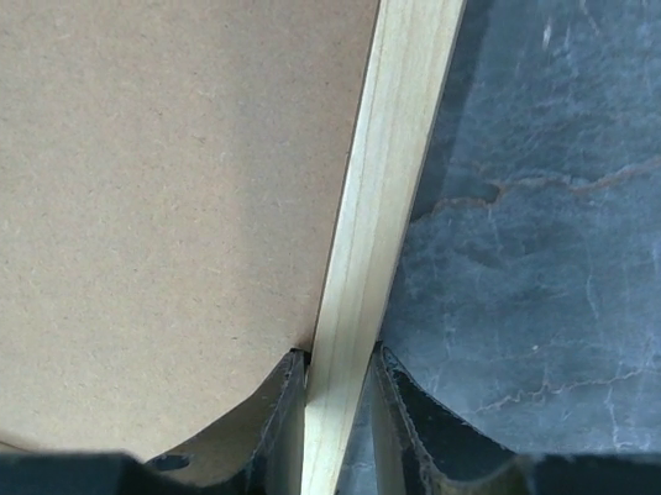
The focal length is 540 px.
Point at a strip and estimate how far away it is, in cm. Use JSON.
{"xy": [414, 36], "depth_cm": 11.0}
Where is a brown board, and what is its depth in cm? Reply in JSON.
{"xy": [87, 148], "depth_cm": 14.2}
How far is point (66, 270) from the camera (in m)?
0.16
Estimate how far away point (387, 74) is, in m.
0.11
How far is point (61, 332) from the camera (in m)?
0.17
